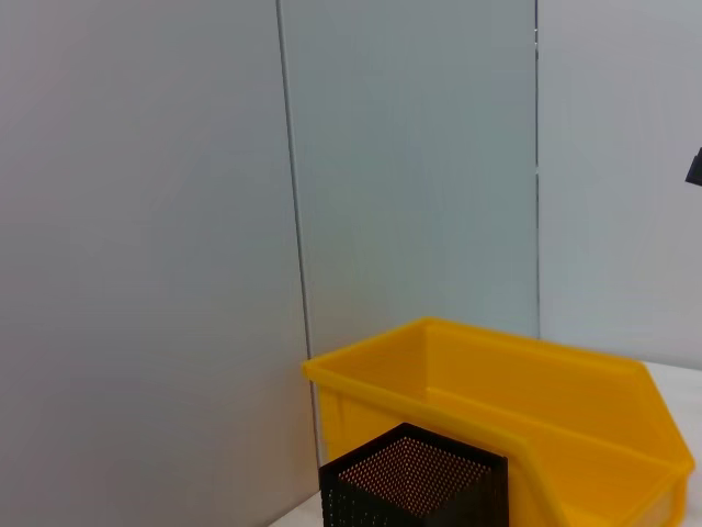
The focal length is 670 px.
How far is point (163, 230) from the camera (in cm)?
40.7
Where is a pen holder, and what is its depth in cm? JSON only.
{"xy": [415, 479], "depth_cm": 40.1}
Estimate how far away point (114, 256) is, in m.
0.38
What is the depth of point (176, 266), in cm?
41.6
